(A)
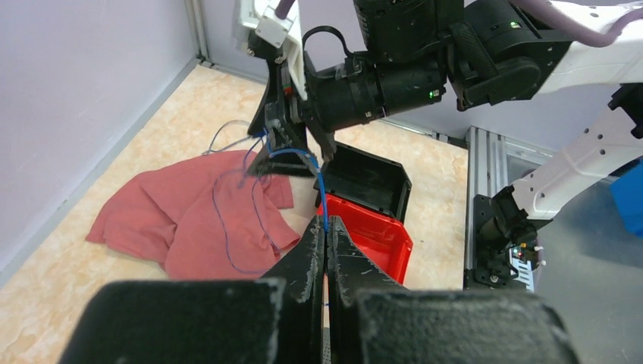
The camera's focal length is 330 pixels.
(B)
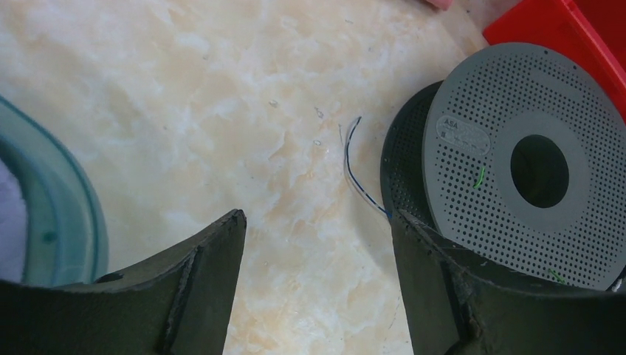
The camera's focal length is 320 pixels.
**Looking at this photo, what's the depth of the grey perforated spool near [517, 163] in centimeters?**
25.0cm.

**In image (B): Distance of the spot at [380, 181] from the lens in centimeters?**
27.0cm.

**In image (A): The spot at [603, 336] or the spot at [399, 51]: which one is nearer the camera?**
The spot at [399, 51].

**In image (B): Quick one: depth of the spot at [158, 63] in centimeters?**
23.8cm.

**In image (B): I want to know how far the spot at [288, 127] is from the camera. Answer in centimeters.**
25.7cm.

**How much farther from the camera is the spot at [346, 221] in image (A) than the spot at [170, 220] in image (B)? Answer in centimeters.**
37.5cm.

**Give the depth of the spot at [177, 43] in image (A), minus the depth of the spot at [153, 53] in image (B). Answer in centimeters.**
53.5cm.

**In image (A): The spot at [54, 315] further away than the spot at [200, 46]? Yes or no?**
No.

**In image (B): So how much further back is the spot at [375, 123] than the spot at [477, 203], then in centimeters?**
6.1cm.

